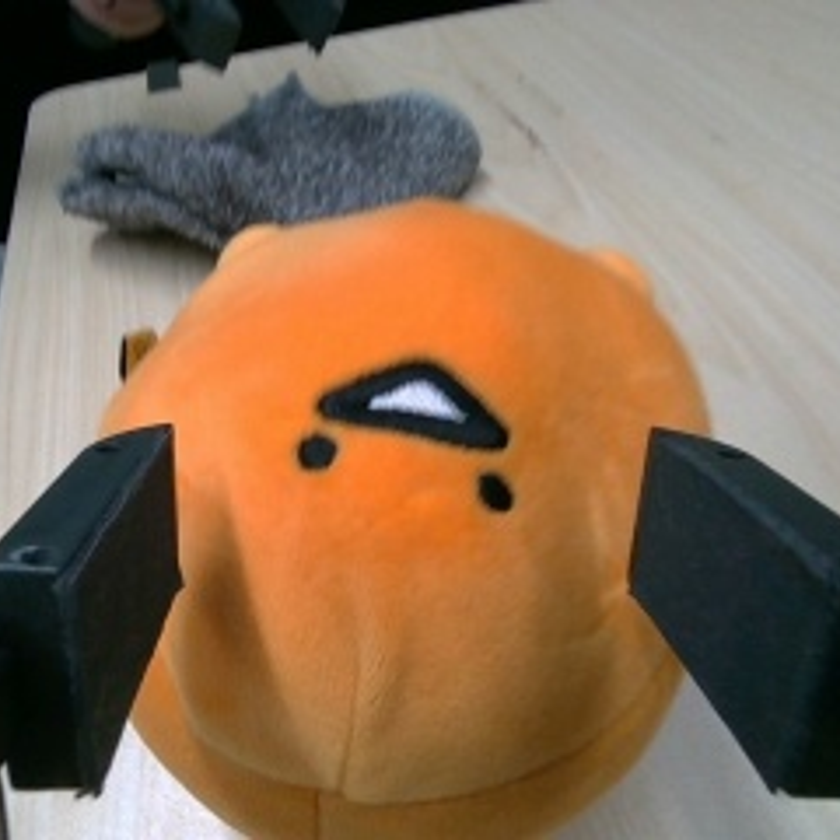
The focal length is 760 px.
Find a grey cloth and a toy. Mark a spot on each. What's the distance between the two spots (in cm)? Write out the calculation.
Grey cloth: pixel (302, 162), depth ~ 33.4 cm
Toy: pixel (418, 372), depth ~ 11.8 cm
Offset in the image plane ~ 10.9 cm
Depth offset = 33.4 - 11.8 = 21.6 cm
Total distance = sqrt(offset in the image plane**2 + depth offset**2) = sqrt(10.9**2 + 21.6**2) = 24.2 cm
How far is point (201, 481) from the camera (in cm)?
10.2
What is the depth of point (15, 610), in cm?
6.4
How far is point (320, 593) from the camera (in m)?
0.102
